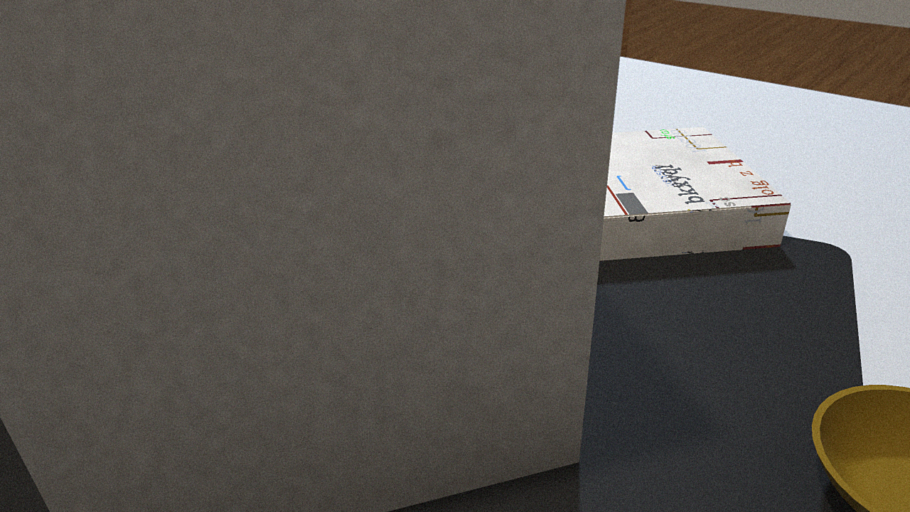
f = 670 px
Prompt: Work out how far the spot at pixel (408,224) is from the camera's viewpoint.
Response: approximately 213 millimeters

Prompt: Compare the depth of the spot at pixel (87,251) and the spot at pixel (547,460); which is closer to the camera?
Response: the spot at pixel (87,251)

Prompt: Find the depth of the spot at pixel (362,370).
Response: approximately 238 millimeters

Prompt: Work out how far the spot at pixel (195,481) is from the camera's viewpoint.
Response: approximately 242 millimeters

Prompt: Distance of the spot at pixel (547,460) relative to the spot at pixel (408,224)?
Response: approximately 137 millimeters

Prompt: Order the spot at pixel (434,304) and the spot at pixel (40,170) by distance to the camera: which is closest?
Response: the spot at pixel (40,170)

